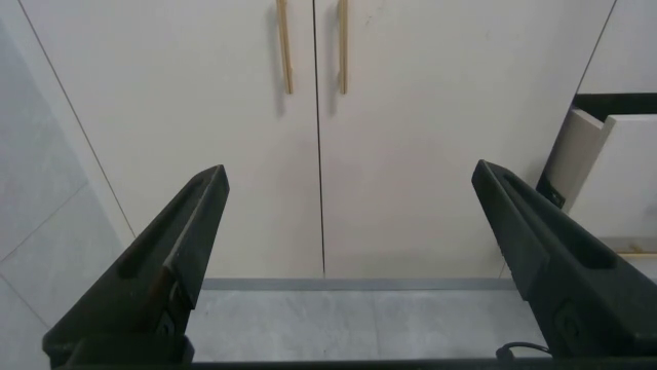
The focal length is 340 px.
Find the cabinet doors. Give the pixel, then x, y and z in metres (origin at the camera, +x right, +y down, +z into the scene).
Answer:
[324,122], at (-0.003, -0.101, 0.522)

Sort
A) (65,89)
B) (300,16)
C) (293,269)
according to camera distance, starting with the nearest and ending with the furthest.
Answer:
(300,16), (65,89), (293,269)

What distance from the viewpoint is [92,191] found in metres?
0.601

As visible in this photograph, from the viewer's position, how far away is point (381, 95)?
0.494 m

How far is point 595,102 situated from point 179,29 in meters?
0.610

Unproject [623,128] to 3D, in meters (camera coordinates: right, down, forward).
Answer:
(0.420, -0.083, 0.470)

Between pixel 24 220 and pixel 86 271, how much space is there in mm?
150

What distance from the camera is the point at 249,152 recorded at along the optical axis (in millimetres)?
556

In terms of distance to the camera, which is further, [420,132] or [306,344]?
[306,344]

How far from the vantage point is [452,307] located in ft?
2.571

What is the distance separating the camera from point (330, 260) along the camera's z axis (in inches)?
27.97

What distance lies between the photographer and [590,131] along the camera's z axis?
1.602 ft

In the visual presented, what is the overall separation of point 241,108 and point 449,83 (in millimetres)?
307

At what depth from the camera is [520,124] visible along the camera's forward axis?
519 mm

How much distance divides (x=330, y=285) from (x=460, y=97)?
20.24 inches

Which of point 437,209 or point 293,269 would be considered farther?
point 293,269

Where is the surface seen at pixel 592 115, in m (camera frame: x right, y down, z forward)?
(0.412, -0.112, 0.515)

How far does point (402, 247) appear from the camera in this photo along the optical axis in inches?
26.86
